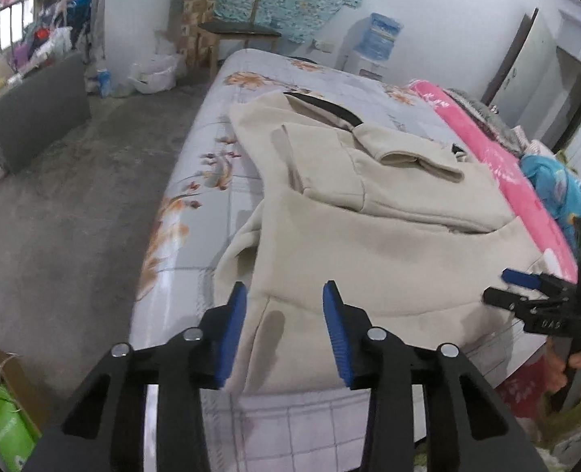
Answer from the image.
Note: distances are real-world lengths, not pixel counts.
Input: Determine the distance from the spot at (444, 45) to the spot at (303, 300).
Output: 2.520 metres
Input: Determine the distance from the spot at (438, 211) to the spot at (482, 106).
Output: 0.821 metres
Input: Determine the distance from the spot at (328, 250) to the spot at (99, 105).
Output: 1.570 metres
